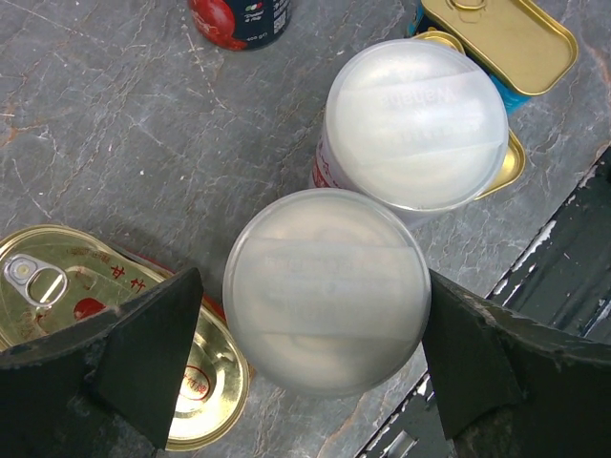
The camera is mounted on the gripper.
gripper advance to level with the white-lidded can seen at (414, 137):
2.3 centimetres.
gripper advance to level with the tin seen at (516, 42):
14.6 centimetres.
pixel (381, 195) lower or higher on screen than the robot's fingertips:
Higher.
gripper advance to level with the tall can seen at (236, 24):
16.7 centimetres.
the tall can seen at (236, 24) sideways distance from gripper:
4.4 centimetres left.
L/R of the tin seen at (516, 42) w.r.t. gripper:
Right.
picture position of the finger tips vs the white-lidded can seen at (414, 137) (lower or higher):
Lower.
